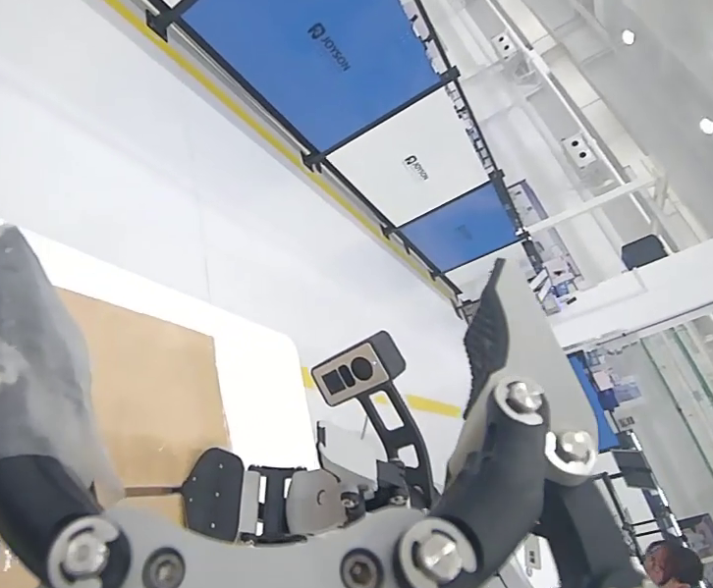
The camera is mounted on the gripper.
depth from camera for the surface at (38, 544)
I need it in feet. 0.2 ft.
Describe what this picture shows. A tilted view past a gripper's grey and black fingers shows a brown cardboard-like object on a white surface, with a row of blue and white JOYSON panels, a yellow floor line and a bright indoor workspace beyond.
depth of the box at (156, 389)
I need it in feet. 1.0 ft.
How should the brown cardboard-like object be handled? Grip it gently by its sides so that it doesn't get crushed or dented.
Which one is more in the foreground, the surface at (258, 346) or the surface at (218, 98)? The surface at (258, 346).
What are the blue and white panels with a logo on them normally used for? Dividing up a space and showing branding.
